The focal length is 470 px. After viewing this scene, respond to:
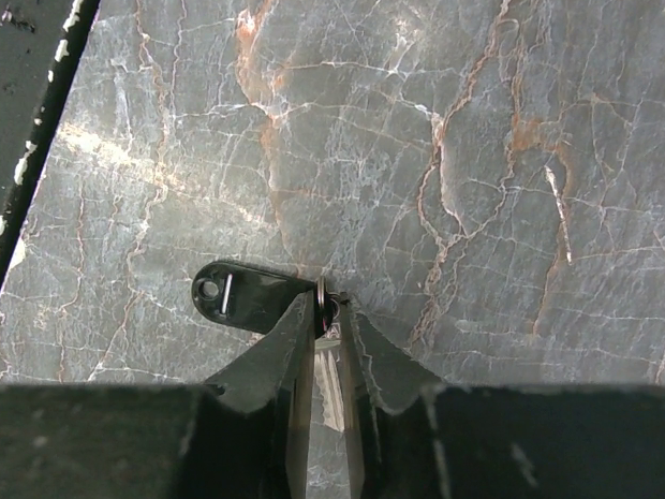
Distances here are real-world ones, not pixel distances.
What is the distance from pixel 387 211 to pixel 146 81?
86 millimetres

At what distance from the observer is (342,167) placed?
149mm

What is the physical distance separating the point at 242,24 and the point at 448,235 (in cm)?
9.2

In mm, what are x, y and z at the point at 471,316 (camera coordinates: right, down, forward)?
(48, 23, 159)

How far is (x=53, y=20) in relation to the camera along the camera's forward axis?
0.460ft

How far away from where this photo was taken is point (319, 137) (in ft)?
0.481

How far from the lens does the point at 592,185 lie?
0.148 metres

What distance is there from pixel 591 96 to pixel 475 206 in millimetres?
48

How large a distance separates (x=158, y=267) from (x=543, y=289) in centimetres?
13.1

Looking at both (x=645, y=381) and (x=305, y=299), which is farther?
(x=645, y=381)

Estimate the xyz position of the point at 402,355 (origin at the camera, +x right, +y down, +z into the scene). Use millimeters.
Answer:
(14, 22, 94)

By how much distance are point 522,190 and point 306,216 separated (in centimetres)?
7.0

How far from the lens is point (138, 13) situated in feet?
0.458

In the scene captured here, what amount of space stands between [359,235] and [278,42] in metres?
0.065

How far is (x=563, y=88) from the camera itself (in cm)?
14.2

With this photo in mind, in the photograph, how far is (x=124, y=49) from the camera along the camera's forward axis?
0.142 meters

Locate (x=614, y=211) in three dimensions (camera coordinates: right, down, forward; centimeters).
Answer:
(9.2, -1.2, 15.0)

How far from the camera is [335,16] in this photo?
0.139m

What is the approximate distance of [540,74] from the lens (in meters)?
0.141

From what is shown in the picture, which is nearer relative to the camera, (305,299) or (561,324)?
(305,299)
